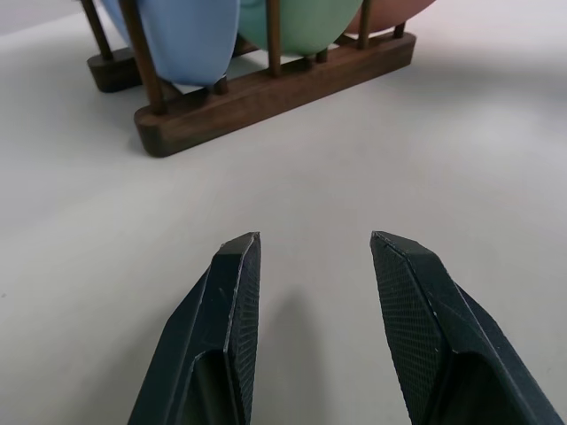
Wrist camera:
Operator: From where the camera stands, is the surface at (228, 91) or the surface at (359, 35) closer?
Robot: The surface at (228, 91)
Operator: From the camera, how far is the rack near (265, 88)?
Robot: 21.7 cm
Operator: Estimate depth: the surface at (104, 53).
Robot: 24.8 cm
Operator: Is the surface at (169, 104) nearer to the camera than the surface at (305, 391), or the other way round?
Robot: The surface at (305, 391)
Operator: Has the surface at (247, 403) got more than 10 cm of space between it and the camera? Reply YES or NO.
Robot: NO
